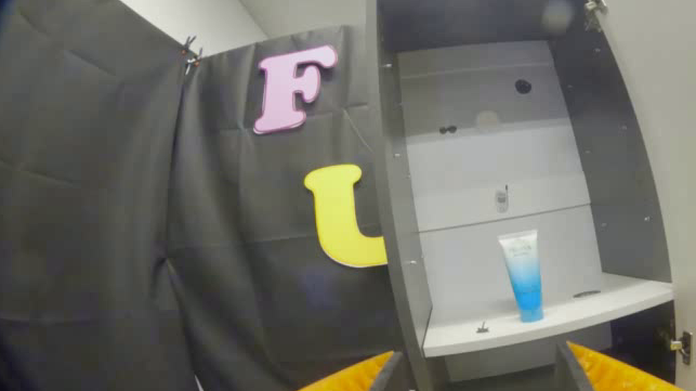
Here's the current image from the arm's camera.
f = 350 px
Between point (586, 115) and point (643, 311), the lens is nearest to point (643, 311).
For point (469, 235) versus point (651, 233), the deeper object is point (469, 235).
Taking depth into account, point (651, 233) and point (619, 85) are 28.3 centimetres apart.
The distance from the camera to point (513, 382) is 53.8 centimetres.
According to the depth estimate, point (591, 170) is 57.4 centimetres from the camera.
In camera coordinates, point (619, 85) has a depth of 39.6 centimetres.
